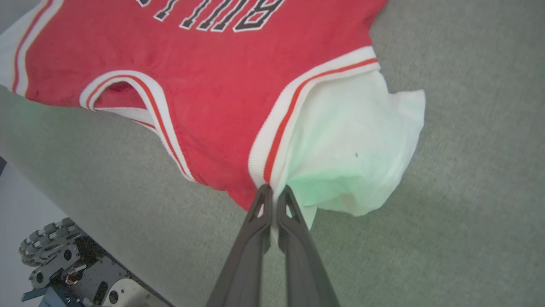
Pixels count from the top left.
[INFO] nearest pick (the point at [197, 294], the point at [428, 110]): The point at [428, 110]
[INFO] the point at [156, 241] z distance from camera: 7.4 inches
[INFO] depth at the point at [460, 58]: 5.7 inches
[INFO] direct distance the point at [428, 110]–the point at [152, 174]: 9.0 inches
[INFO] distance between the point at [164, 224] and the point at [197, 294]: 2.6 inches
